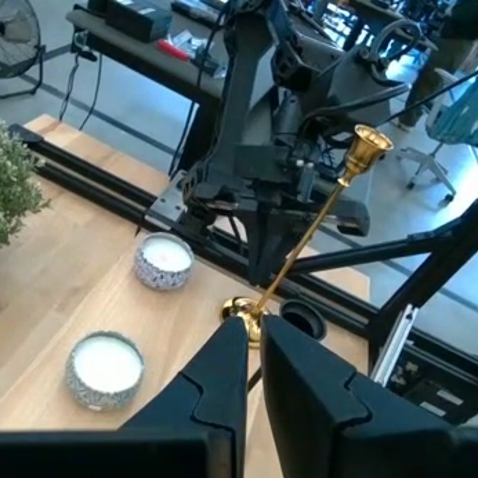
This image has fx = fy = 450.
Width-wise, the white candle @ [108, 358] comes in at 5.4 cm.
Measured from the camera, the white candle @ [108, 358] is 36.8 cm away.
